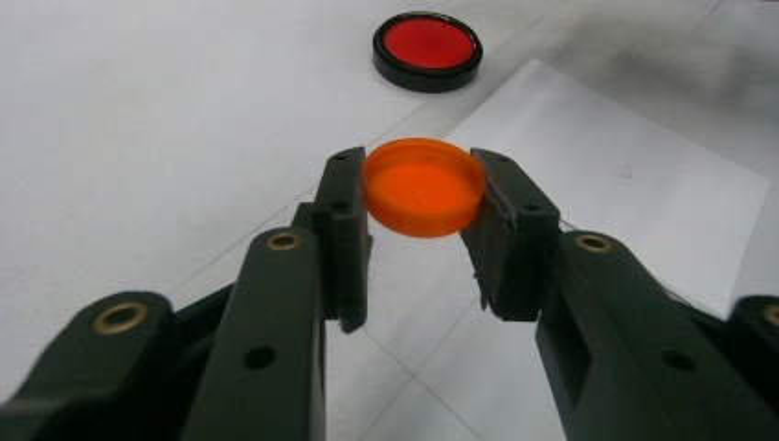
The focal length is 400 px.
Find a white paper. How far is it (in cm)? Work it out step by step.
Position in the image: (636, 184)
Opposite edges: (501, 90), (743, 251)
Apparent size = sqrt((743 - 501)^2 + (251 - 90)^2) = 291 px
Actual size ≈ 15.0 cm
Depth = focal length * actual size / apparent size = 400 * 15.0 / 291 = 20.6 cm
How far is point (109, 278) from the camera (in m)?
0.160
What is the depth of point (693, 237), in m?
0.192
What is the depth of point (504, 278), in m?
0.089
